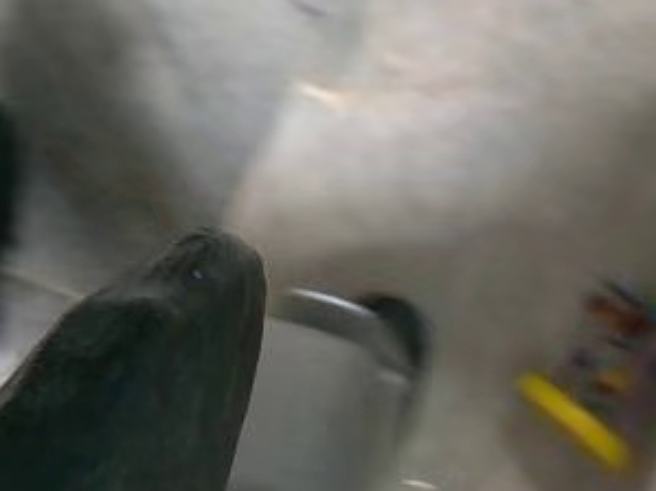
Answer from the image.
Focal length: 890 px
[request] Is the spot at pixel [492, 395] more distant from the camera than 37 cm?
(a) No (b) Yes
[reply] b
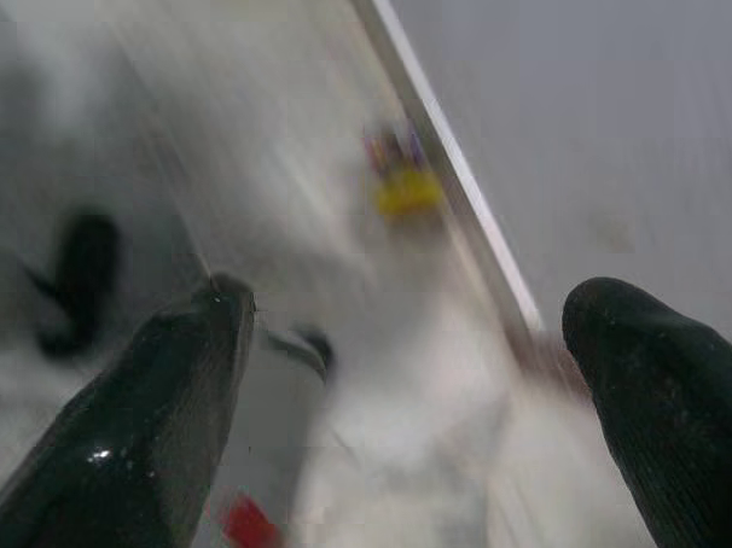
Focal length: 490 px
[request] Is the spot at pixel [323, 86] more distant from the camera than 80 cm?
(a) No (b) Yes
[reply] a
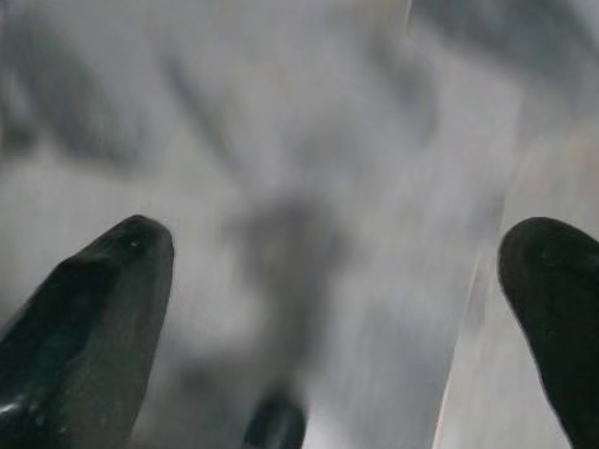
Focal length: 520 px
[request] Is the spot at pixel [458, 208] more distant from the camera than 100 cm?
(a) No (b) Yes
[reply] a
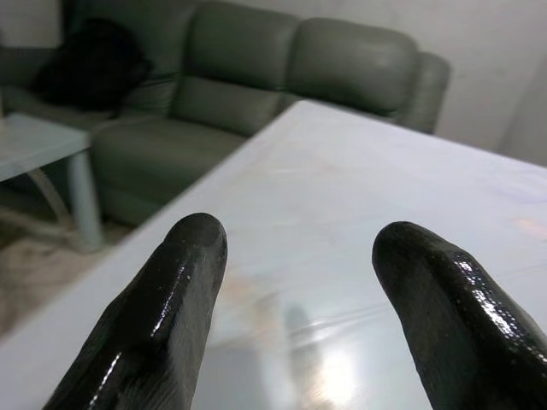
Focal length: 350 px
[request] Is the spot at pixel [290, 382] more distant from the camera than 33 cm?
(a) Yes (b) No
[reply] b
